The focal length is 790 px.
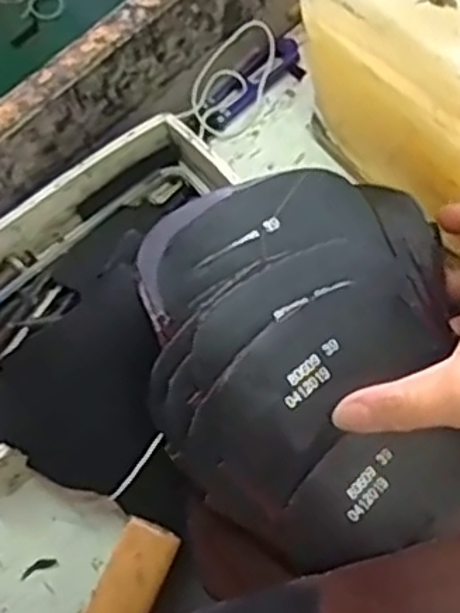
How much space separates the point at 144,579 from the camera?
1.092ft

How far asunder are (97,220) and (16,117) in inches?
2.77

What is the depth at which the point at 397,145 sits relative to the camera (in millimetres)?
396

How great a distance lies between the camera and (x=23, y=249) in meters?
0.44

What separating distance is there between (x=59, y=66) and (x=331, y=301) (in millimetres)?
183

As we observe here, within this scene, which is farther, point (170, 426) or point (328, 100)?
point (328, 100)

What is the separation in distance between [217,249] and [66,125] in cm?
12.2

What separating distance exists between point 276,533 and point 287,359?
7.5 centimetres

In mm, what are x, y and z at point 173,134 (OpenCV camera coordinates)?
(-28, -90, 435)

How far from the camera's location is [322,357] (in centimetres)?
32.2

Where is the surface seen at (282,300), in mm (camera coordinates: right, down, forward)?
(22, -2, 328)

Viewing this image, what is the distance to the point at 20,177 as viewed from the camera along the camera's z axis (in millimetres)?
419

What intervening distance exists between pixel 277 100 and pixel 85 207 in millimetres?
131

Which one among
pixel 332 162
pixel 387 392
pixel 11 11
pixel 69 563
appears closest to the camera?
pixel 387 392

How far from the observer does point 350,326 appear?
1.061ft

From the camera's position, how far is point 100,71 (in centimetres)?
41.0

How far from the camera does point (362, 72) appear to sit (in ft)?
1.24

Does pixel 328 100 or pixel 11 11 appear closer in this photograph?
pixel 328 100

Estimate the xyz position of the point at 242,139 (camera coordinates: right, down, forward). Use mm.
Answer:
(9, -96, 473)

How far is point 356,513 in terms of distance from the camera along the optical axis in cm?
32.2

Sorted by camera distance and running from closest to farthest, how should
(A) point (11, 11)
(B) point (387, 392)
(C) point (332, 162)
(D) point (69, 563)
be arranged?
(B) point (387, 392)
(D) point (69, 563)
(C) point (332, 162)
(A) point (11, 11)

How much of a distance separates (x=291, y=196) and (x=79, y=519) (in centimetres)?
19.1

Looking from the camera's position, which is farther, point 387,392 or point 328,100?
point 328,100
